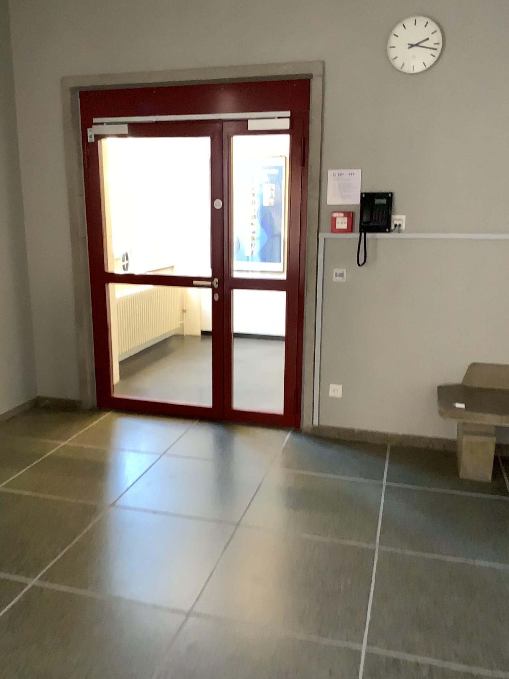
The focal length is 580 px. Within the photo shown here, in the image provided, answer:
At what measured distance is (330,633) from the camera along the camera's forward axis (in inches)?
87.0

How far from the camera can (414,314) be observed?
3.77 m

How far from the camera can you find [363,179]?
145 inches

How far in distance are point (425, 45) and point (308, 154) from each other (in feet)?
3.01

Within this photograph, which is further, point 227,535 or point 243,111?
point 243,111

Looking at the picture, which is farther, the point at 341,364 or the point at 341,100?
the point at 341,364

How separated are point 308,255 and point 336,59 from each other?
1.22m

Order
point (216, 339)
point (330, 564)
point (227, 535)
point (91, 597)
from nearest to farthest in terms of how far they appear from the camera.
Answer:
point (91, 597), point (330, 564), point (227, 535), point (216, 339)

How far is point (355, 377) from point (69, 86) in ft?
9.36

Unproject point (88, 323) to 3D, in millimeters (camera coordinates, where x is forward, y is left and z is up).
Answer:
(4492, 1288, 127)

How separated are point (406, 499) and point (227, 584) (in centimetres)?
120

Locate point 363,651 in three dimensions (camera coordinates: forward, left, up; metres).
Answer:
(2.12, -0.40, -1.14)

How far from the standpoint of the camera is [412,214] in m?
3.64

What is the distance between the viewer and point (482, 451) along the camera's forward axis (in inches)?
133

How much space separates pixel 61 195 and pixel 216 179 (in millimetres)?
1225

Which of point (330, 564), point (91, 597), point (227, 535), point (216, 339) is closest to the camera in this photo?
point (91, 597)

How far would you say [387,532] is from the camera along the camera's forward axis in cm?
289

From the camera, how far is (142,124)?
3.98m

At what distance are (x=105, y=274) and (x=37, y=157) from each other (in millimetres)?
976

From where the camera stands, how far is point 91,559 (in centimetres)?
266

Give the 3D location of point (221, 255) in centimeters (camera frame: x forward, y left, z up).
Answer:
(409, 23, 60)

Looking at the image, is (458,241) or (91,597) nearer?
(91,597)

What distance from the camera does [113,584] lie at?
249cm
